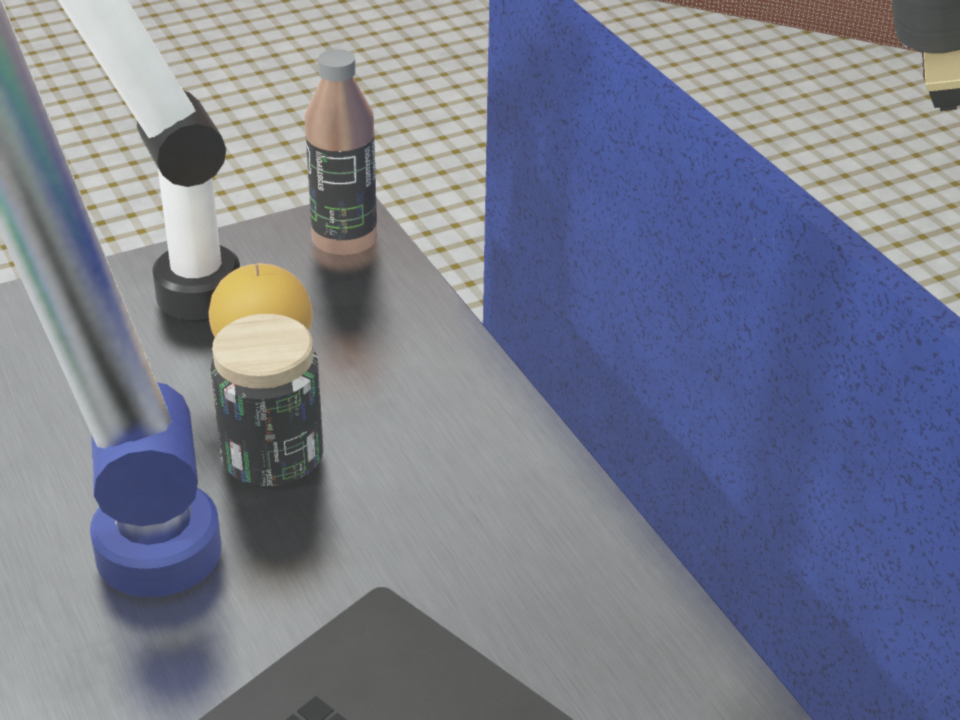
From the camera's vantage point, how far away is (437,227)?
9.333ft

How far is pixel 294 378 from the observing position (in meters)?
1.099

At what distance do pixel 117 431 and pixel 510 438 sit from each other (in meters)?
0.321

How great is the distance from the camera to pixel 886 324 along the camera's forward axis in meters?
1.027

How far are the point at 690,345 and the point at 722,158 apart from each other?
17.8cm

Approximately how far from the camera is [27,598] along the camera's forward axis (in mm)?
1065

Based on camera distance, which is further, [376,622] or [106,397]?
[376,622]

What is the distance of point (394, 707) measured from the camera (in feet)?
3.227

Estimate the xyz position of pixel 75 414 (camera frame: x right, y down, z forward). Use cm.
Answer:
(-30.5, 4.1, 121.1)

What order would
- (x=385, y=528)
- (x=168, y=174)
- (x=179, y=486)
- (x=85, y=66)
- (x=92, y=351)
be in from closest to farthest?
(x=92, y=351) < (x=179, y=486) < (x=385, y=528) < (x=168, y=174) < (x=85, y=66)

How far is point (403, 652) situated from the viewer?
101.8cm

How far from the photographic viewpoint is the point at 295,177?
9.732ft

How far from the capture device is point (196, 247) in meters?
1.273

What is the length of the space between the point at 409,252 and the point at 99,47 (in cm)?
34.4

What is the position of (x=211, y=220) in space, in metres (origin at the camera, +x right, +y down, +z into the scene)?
(-0.212, -0.110, 1.269)

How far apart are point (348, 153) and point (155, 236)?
1.561 metres

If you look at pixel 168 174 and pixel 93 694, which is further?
pixel 168 174

